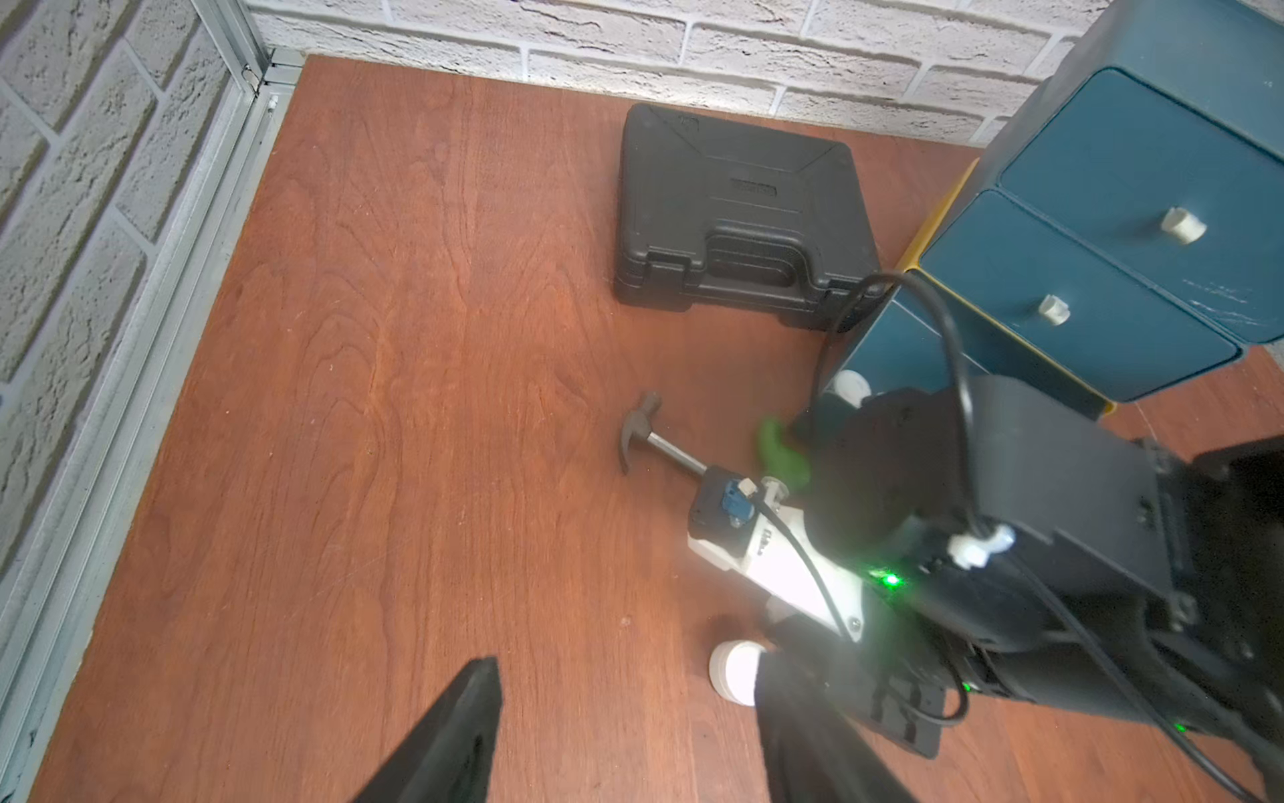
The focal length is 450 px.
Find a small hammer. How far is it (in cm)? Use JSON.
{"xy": [635, 427], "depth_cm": 34.9}
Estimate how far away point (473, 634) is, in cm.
29.2
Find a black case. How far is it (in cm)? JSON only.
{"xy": [742, 207], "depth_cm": 38.9}
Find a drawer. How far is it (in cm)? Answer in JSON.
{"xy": [1130, 341], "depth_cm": 29.6}
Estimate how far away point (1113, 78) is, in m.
0.241
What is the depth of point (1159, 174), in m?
0.248
